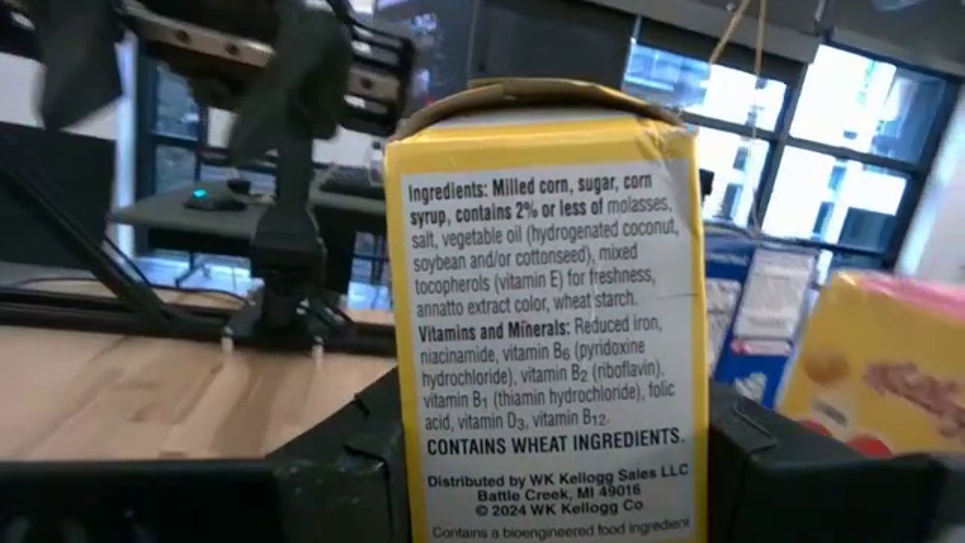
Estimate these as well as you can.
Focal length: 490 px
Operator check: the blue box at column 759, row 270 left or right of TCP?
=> Right
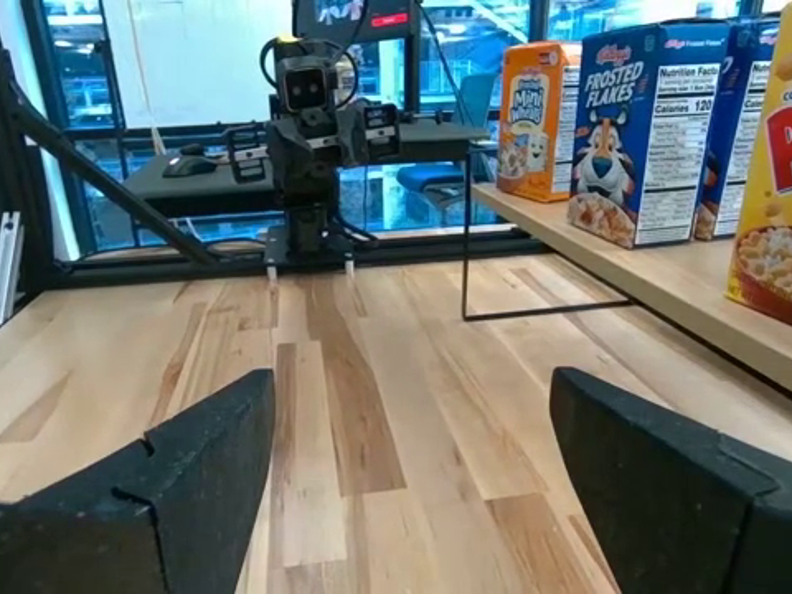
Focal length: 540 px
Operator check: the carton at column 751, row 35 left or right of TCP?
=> Right
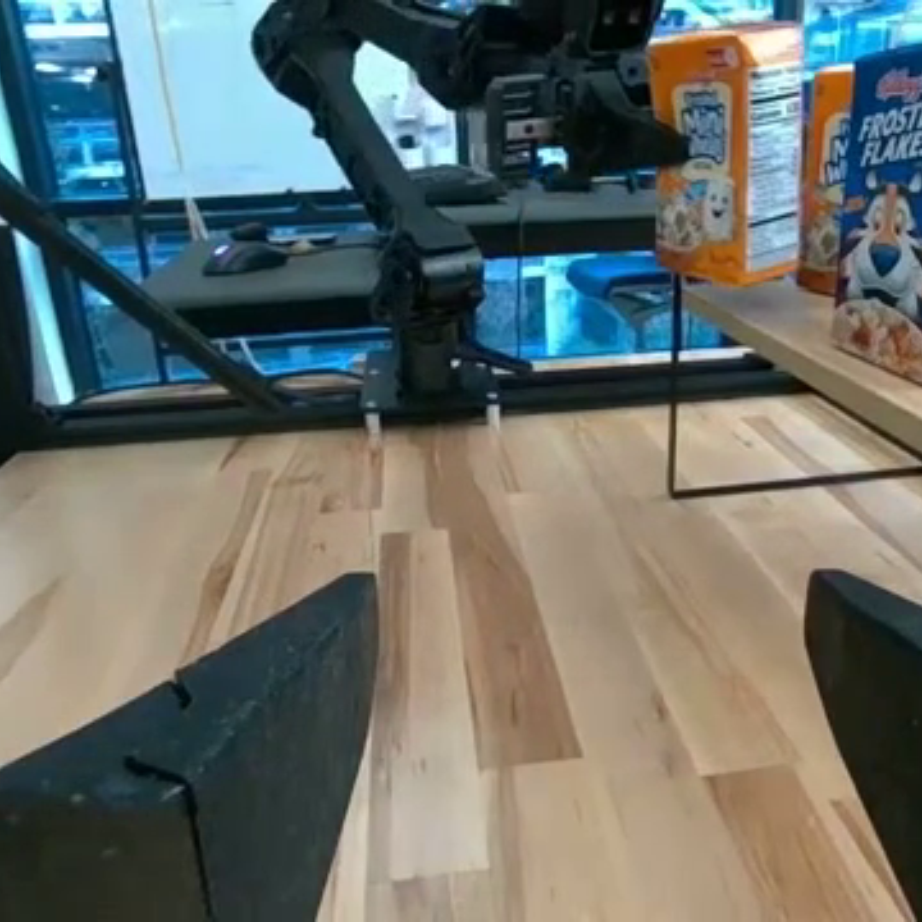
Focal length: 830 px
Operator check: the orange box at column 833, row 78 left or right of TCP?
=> Right
